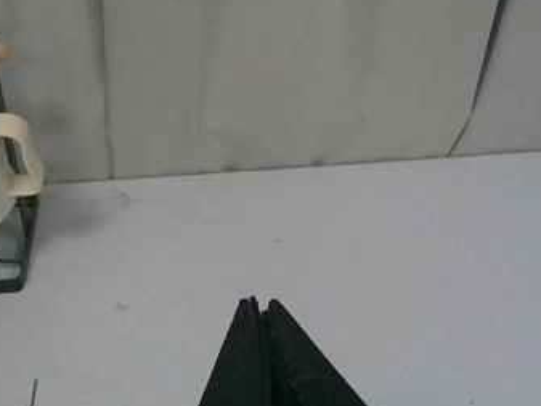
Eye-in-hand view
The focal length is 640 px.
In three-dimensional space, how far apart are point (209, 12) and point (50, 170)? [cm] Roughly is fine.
22 cm

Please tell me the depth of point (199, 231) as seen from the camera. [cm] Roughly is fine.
55 cm

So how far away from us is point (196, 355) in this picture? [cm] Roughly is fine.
44 cm

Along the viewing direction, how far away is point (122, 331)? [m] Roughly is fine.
0.45 m

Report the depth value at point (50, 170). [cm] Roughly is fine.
58 cm

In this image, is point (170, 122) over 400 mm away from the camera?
Yep

